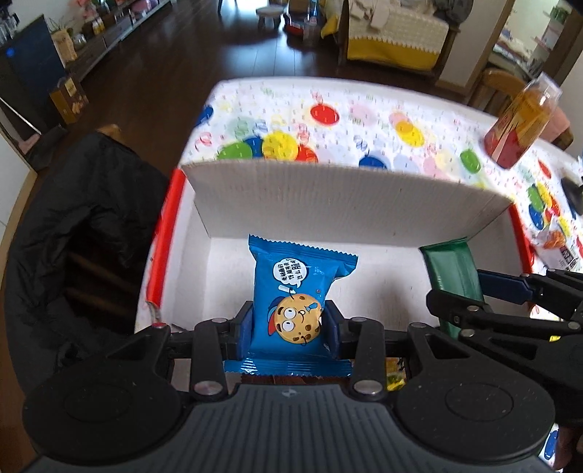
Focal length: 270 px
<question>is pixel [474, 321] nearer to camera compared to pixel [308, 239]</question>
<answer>yep</answer>
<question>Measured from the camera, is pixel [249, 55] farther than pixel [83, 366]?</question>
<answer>yep</answer>
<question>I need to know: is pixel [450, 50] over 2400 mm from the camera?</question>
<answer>nope</answer>
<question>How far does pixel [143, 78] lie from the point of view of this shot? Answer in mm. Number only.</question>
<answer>1537</answer>
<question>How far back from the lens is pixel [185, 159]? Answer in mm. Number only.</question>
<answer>304</answer>
